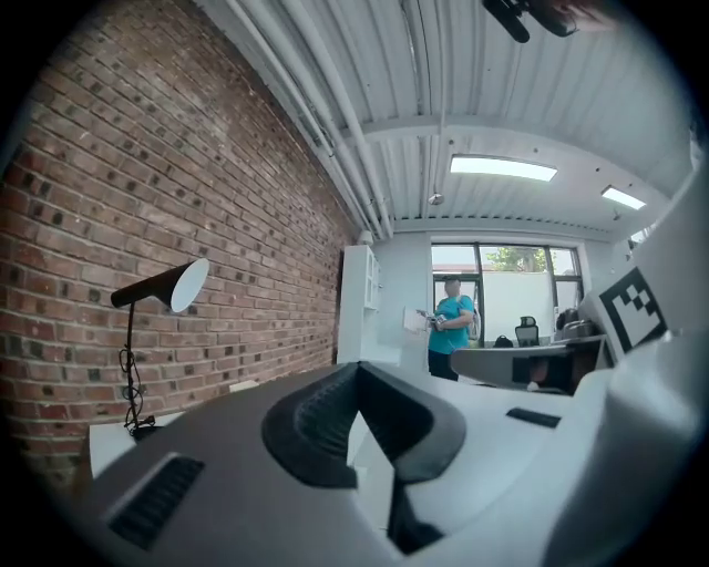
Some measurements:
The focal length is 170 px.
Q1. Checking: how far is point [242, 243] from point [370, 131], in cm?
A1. 134.2

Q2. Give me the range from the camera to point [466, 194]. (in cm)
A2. 200.0

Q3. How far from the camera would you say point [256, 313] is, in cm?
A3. 79.4

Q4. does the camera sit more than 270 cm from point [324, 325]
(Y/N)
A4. N

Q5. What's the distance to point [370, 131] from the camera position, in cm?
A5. 112.0

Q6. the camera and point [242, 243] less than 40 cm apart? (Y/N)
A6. N

